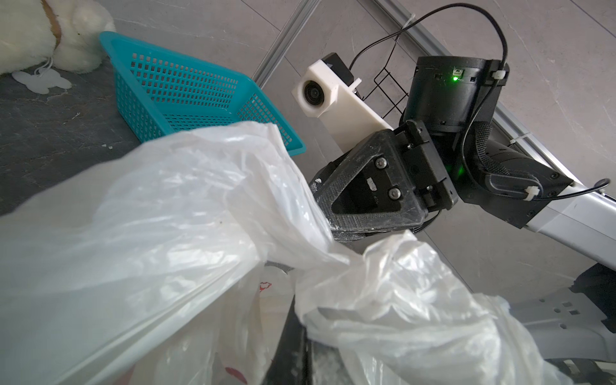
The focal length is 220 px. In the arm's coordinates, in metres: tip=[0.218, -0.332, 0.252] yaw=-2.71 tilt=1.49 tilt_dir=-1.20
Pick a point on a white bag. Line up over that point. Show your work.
White bag: at (129, 249)
Spot straight below the gripper: (307, 305)
Gap right in the picture ~ -0.068 m
Gap up in the picture ~ -0.016 m, after correcting for the viewing angle (in raw pixels, the point is above the landing spot)
Picture right, in the arm's axes = (cos(yaw), sin(yaw)) = (cos(-2.71), sin(-2.71)) = (-0.908, -0.418)
Picture up, in the arm's axes = (-sin(yaw), cos(yaw)) = (0.418, -0.908)
Move = gap right * picture right + gap up * picture up = -0.068 * (-0.908, -0.418) + (-0.016) * (0.418, -0.908) = (0.055, 0.043) m
New position = tip + move = (0.218, -0.332) + (0.055, 0.043) = (0.273, -0.289) m
Length of the move = sqrt(0.055**2 + 0.043**2) = 0.070 m
Lined up before moving (within 0.02 m)? 0.070 >= 0.02, so no
